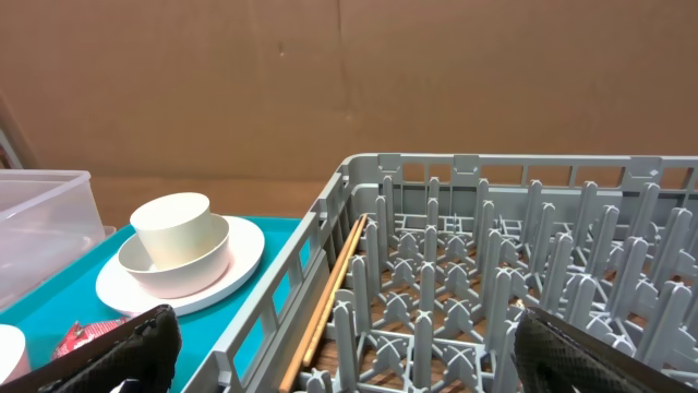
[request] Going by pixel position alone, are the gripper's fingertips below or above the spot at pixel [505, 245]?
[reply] below
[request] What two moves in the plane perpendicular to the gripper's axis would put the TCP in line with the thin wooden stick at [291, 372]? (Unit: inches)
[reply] left 1.6 in, then down 6.1 in
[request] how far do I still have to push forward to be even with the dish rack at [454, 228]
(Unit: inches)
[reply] approximately 12.3 in
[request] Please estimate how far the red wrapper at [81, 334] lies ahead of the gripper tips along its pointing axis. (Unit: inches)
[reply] approximately 6.2 in
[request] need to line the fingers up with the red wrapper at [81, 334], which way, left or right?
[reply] left
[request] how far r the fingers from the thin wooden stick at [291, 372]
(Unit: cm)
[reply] approximately 19.4 cm
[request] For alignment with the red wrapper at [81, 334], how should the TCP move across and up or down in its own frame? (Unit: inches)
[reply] left 9.3 in, then down 6.7 in
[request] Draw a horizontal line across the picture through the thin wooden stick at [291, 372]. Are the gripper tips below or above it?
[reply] above
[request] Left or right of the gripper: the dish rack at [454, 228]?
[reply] right
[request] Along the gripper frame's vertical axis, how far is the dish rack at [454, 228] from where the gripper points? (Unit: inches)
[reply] down 5.9 in
